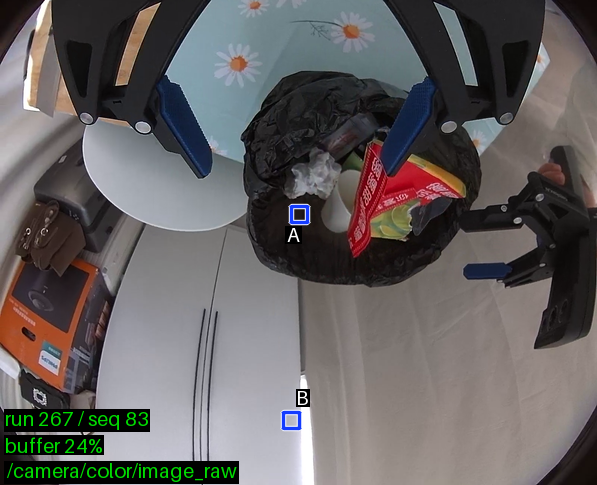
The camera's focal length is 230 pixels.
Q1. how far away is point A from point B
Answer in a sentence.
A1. The direct distance between point B and point A works out to 1.082 m.

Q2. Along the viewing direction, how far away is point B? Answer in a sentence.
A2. Looking through the camera, point B is about 0.868 m away.

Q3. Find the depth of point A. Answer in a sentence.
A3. From where the picture was taken, point A is about 0.336 m away.

